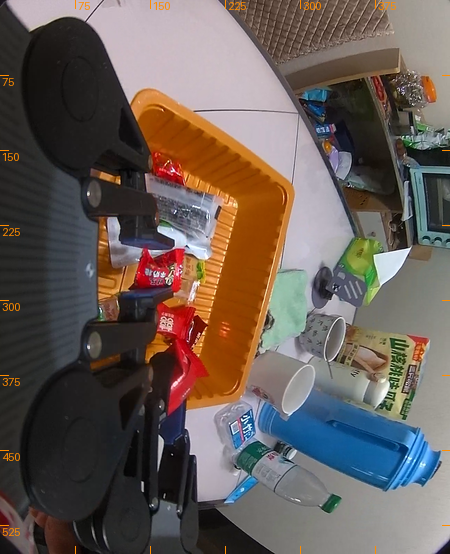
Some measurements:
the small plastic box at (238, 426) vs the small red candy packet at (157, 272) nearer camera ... The small red candy packet
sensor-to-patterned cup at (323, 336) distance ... 42 centimeters
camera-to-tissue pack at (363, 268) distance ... 50 centimeters
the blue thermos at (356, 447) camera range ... 30 centimeters
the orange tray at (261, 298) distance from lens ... 29 centimeters
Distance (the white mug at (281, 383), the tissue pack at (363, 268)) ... 32 centimeters
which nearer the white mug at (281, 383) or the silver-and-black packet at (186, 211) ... The silver-and-black packet
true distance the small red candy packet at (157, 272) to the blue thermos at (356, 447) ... 40 centimeters
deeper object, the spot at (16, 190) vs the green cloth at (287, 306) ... The green cloth at (287, 306)
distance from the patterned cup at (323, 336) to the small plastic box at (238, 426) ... 21 centimeters
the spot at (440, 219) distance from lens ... 87 centimeters
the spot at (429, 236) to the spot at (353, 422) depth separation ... 65 centimeters
